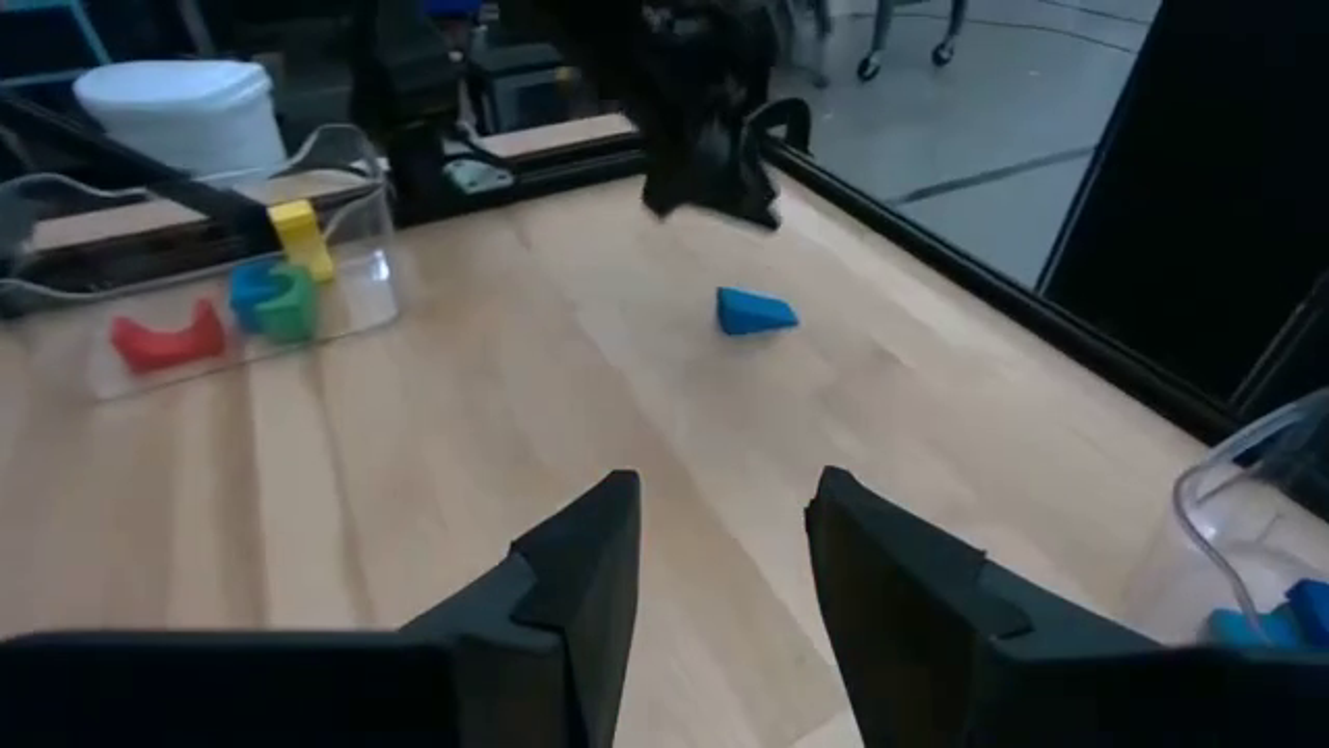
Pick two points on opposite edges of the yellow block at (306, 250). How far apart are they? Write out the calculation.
Physical span ~ 6.6 cm
Opposite edges: (288, 205), (319, 282)
Span in pixels = sqrt((319 - 288)**2 + (282 - 205)**2) = 83 px
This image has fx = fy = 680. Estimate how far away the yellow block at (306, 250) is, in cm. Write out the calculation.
Distance = focal length * physical span / span in pixels = 680 * 6.6 / 83 = 54.1 cm
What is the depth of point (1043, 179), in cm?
258.2
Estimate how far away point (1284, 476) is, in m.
0.392
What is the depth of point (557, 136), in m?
0.808
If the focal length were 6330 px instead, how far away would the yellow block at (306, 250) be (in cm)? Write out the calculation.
Distance = focal length * physical span / span in pixels = 6330 * 6.6 / 83 = 503.3 cm
